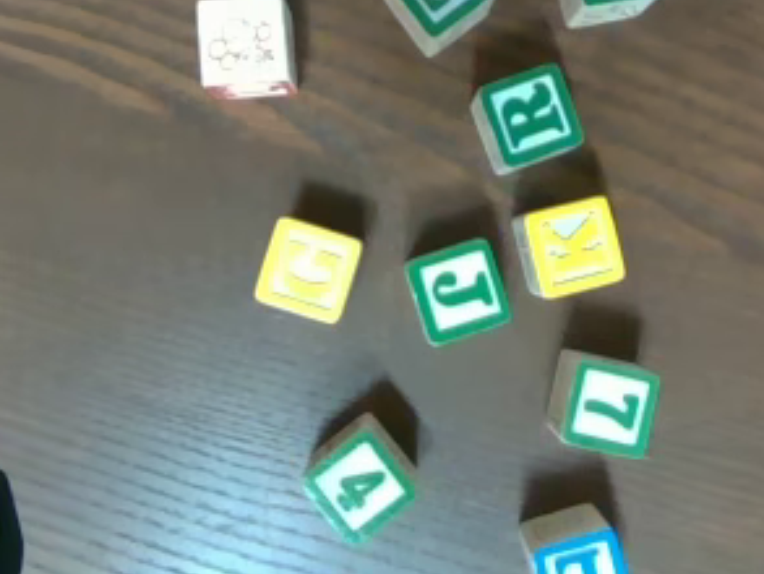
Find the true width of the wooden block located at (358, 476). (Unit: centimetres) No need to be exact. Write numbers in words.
Three centimetres
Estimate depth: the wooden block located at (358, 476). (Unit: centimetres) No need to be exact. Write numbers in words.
Twenty-nine centimetres
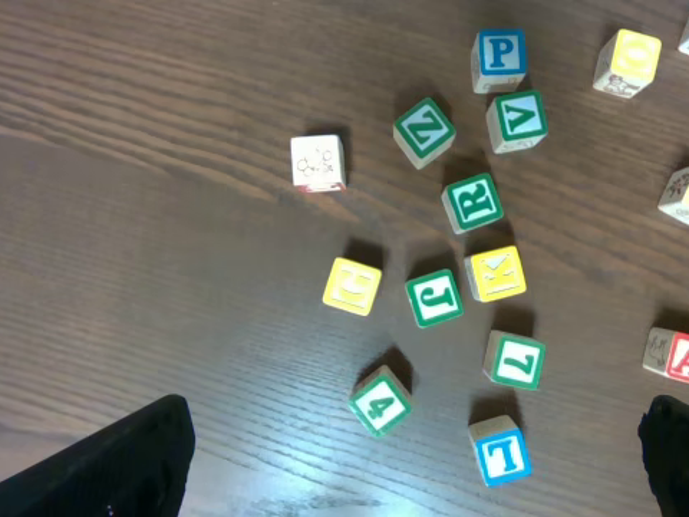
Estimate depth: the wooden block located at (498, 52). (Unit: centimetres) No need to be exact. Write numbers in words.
Thirty centimetres
